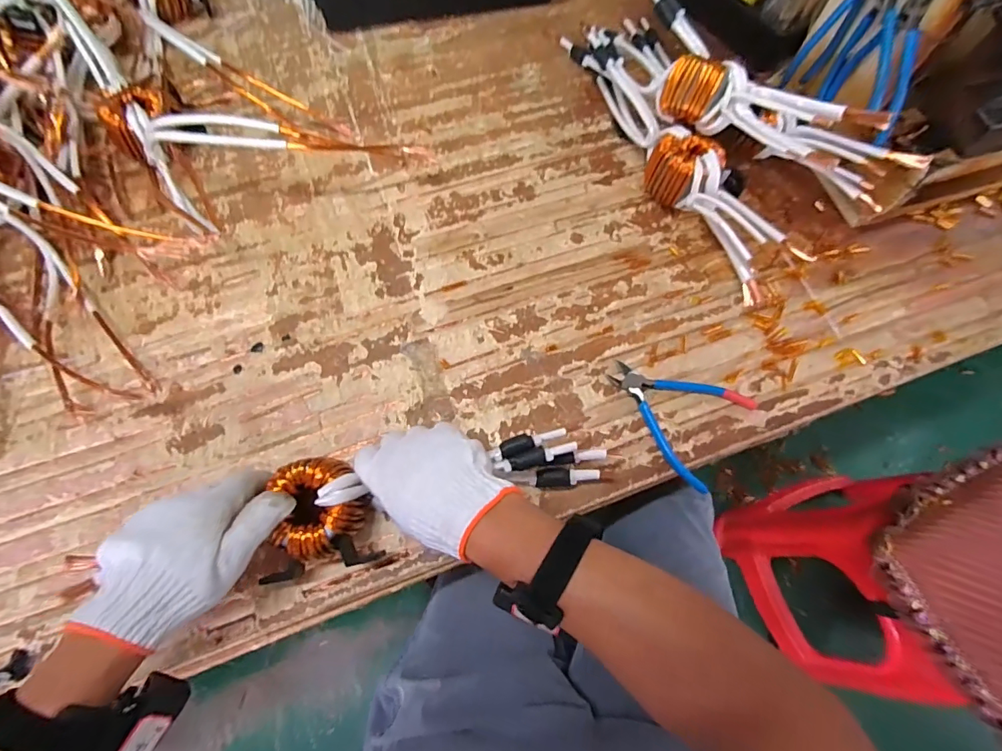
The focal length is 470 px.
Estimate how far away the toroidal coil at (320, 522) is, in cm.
41.1
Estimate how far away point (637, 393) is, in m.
0.487
